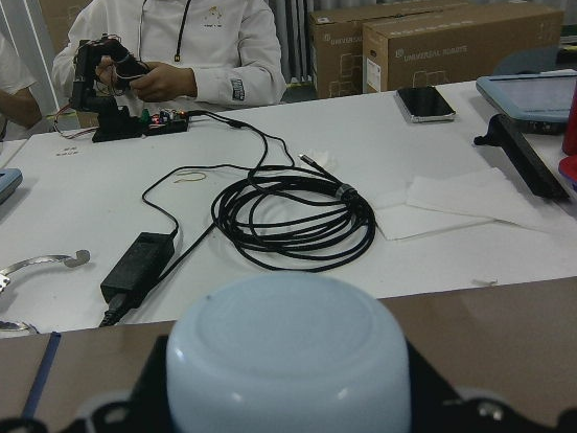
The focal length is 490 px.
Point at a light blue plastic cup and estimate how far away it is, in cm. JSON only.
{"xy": [280, 351], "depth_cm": 11.4}
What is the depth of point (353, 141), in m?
0.87
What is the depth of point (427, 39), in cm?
240.1
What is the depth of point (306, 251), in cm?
61.3
